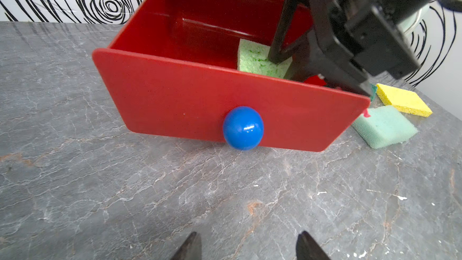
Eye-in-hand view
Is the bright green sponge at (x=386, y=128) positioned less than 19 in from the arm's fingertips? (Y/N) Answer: Y
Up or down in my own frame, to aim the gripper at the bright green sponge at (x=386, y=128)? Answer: down
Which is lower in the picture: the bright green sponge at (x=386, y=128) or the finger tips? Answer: the finger tips
